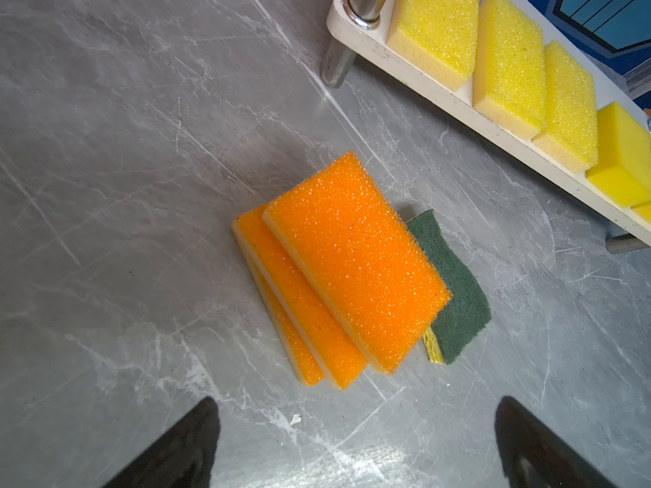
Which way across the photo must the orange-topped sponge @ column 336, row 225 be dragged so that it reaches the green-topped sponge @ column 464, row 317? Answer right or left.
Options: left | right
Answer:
right
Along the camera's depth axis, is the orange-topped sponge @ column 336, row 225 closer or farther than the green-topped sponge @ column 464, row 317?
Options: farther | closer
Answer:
closer
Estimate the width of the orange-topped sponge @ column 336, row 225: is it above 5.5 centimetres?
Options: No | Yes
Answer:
Yes
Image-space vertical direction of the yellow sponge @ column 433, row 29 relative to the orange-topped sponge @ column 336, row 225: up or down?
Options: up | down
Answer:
up
